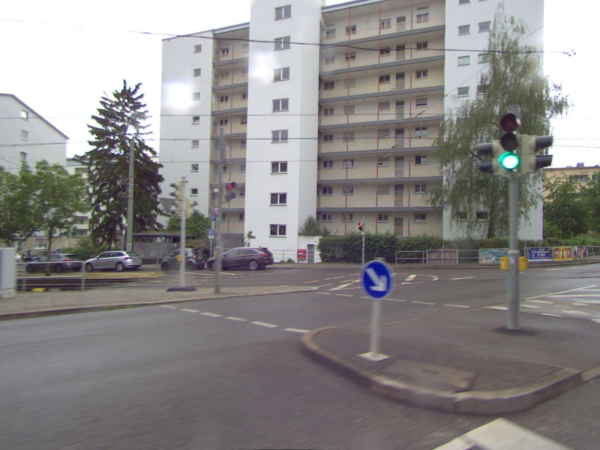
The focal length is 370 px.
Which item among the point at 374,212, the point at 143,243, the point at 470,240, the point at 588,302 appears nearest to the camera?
the point at 588,302

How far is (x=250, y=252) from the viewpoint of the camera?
78.8ft

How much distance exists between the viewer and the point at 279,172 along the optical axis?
3337 cm

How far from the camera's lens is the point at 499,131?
18.9ft

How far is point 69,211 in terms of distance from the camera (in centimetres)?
2187

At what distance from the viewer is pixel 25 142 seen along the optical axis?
4817cm

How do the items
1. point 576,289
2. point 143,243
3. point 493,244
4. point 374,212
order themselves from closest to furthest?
point 576,289, point 493,244, point 143,243, point 374,212

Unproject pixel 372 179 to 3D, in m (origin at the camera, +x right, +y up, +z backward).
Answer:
(7.49, 4.51, -38.41)

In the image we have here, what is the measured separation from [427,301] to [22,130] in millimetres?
58599

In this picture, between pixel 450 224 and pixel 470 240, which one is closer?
pixel 470 240

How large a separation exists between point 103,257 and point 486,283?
2503cm

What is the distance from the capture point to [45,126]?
51.3 meters

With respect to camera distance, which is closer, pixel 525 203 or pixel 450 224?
pixel 525 203

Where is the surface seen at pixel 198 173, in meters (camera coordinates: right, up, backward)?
(-12.00, 5.76, -43.05)

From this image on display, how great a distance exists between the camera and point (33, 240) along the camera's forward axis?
49.6 meters

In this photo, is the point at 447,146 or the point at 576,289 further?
the point at 447,146

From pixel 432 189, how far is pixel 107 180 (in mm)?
31671

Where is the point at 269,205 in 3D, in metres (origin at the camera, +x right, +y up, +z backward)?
(-2.81, 1.72, -33.58)

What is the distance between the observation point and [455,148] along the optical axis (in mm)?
27214

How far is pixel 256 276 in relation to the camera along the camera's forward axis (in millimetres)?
15134

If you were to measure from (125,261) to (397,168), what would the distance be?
2671 centimetres

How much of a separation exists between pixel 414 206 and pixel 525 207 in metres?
9.28

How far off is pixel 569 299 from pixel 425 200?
96.0 feet
